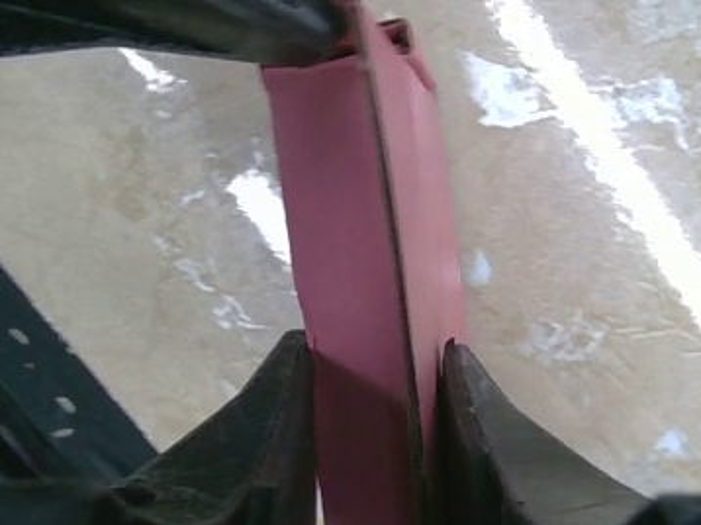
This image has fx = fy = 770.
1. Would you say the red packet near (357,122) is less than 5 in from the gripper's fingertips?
Yes
